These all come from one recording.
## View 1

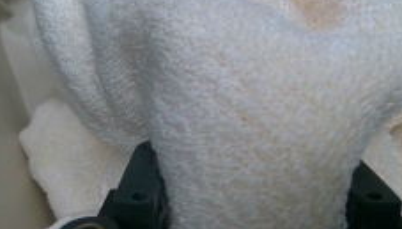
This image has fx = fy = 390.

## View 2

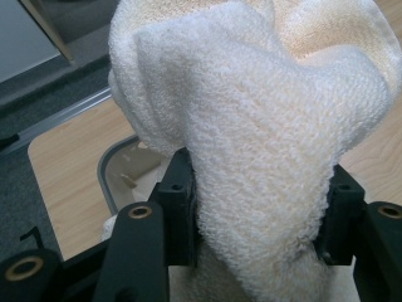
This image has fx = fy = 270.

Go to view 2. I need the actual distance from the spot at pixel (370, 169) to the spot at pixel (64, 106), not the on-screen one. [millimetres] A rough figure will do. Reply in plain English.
roughly 1271 mm
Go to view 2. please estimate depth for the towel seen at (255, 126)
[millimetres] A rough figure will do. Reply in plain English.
73 mm, roughly.
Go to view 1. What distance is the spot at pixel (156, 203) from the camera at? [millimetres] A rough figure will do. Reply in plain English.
The camera is 75 mm from the spot at pixel (156, 203).
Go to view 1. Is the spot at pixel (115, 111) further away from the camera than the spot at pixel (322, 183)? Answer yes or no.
Yes
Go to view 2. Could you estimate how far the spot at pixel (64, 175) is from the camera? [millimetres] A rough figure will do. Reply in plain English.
The spot at pixel (64, 175) sits about 441 mm away.
